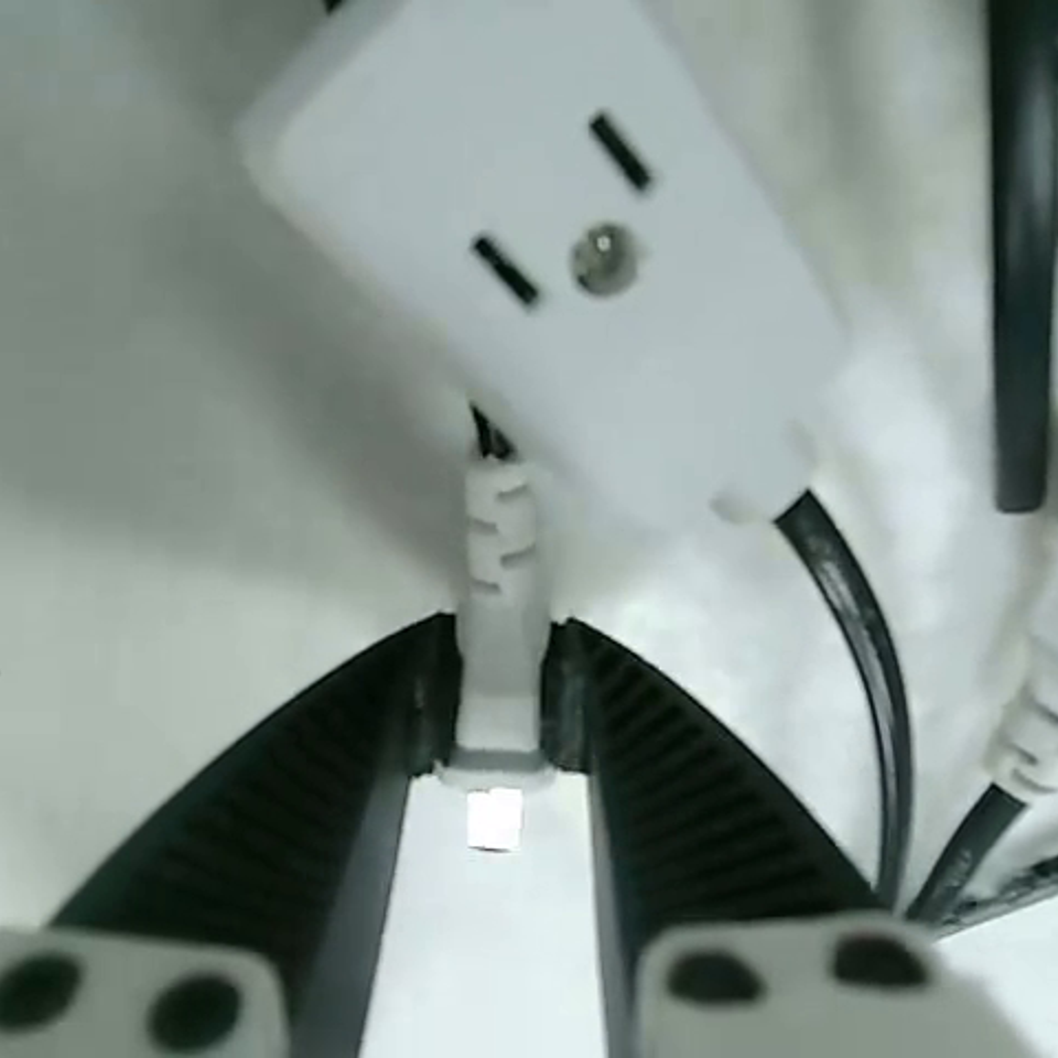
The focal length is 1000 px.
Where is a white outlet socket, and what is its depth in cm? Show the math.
Pixel: (552, 252)
Endpoints: (451, 371), (706, 111)
Apparent size = sqrt((706 - 451)^2 + (371 - 111)^2) = 364 px
Real size: about 2.7 cm
Distance from the camera = focal length * real size / apparent size = 1000 * 2.7 / 364 = 7.4 cm
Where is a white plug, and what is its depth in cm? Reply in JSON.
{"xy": [494, 519], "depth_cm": 10.9}
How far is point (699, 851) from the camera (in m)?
0.091
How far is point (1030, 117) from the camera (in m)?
0.090
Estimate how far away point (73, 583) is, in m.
0.132
